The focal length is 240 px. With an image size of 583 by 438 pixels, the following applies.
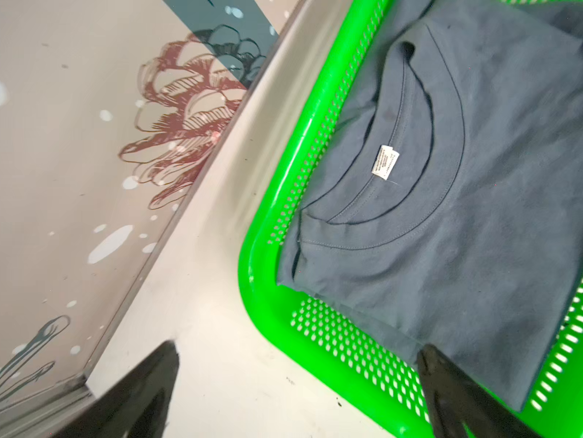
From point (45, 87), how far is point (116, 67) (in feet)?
0.200

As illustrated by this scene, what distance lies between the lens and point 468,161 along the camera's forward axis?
0.216 metres

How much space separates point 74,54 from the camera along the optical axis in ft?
0.728

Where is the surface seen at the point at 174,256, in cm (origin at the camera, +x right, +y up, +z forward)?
(-17.7, -5.3, 37.9)

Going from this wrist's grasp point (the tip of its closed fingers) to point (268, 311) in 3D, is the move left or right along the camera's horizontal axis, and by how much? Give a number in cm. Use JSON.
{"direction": "left", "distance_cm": 2.4}

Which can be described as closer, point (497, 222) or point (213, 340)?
point (497, 222)

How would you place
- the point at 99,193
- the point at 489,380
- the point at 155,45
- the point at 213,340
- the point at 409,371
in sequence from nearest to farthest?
1. the point at 489,380
2. the point at 409,371
3. the point at 155,45
4. the point at 99,193
5. the point at 213,340

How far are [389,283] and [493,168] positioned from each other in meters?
0.132

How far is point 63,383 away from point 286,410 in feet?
1.269

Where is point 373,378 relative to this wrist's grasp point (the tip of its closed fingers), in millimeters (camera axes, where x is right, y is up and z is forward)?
(66, -77, 110)

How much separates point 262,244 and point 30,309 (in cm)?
32.1

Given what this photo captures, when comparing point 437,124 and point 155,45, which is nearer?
point 437,124

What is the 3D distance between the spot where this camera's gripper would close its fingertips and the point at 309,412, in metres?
0.264

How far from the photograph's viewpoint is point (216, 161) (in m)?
0.365

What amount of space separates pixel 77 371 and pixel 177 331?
22.9cm

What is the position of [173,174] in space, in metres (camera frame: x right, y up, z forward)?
(-0.175, 0.062, 0.370)

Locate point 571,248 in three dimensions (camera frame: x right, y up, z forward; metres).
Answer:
(0.210, -0.020, 0.175)

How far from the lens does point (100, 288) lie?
0.384 meters

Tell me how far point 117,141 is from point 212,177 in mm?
116

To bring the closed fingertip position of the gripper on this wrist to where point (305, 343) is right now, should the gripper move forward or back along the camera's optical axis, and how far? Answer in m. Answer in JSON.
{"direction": "forward", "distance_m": 0.118}

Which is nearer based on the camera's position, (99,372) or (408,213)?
(408,213)

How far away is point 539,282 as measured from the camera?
0.179 meters

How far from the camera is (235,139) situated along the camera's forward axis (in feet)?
1.170

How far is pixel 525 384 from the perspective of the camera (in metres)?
0.173

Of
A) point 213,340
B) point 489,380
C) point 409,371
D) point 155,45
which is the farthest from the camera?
point 213,340

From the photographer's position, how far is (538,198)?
191 millimetres

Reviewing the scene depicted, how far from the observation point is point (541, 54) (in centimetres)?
19.8
